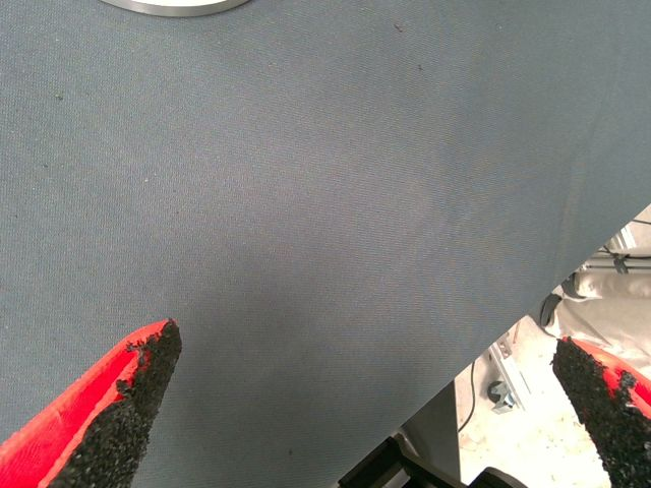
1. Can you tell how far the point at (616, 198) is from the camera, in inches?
about 10 in
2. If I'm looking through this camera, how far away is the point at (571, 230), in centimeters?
about 24 cm
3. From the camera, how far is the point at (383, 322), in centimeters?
about 19 cm
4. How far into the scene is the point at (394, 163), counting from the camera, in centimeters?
about 20 cm
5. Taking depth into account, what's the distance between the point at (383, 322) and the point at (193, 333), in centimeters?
about 9 cm
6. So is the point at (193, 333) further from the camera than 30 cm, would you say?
no
